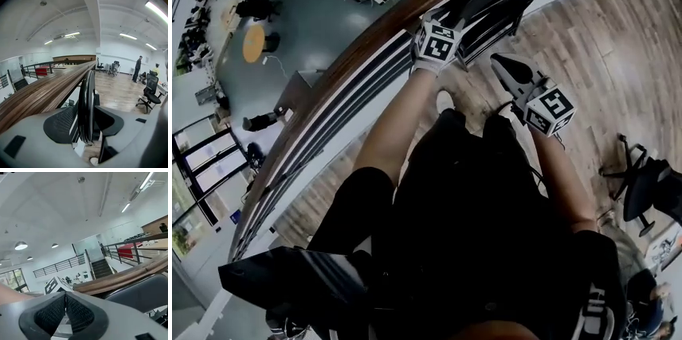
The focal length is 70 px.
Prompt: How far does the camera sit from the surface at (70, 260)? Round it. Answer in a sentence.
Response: From where the picture was taken, the surface at (70, 260) is about 22 ft away.

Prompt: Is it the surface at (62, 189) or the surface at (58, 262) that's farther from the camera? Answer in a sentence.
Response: Of the surface at (62, 189) and the surface at (58, 262), the one with the larger depth is the surface at (58, 262).

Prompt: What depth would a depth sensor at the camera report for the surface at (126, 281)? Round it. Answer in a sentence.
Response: Relative to the camera, the surface at (126, 281) sits at a depth of 1 ft.

